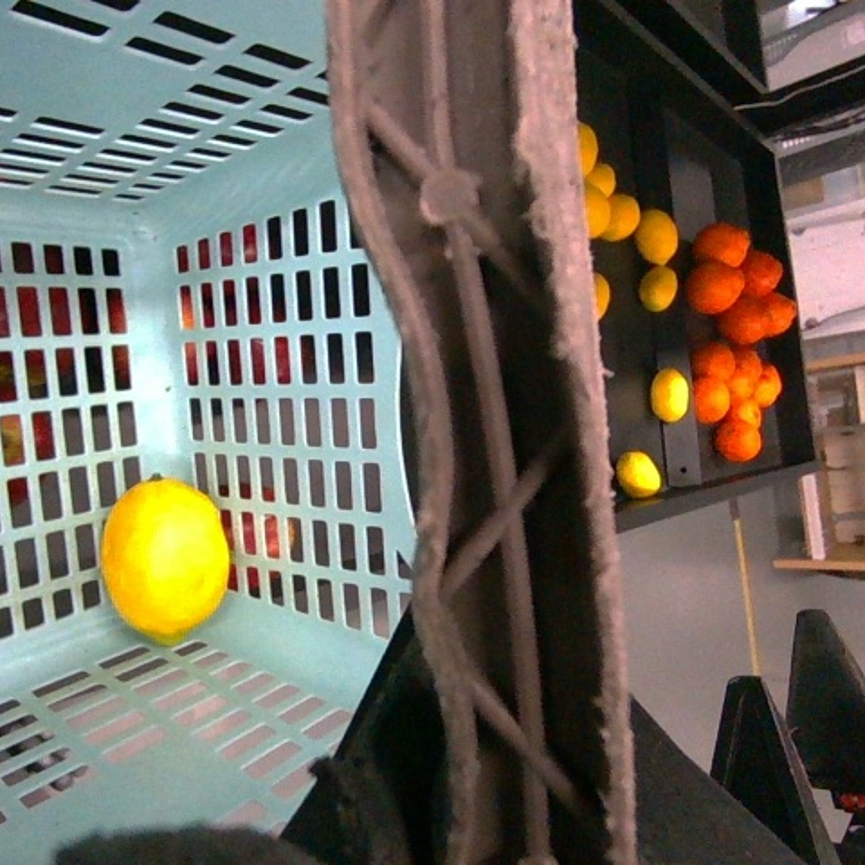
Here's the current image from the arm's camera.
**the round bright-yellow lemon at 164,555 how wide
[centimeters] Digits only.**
5.9

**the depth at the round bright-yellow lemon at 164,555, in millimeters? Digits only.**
270

